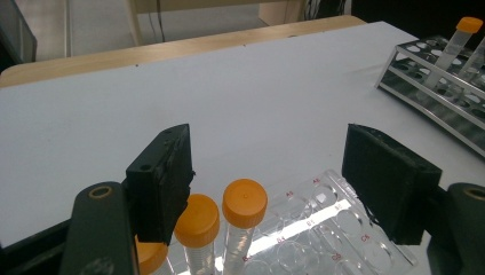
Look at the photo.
To grasp the orange cap at (245, 198), what opening width is needed? ~20 mm
How far does the camera sit from the orange cap at (245, 198)? ~114 mm
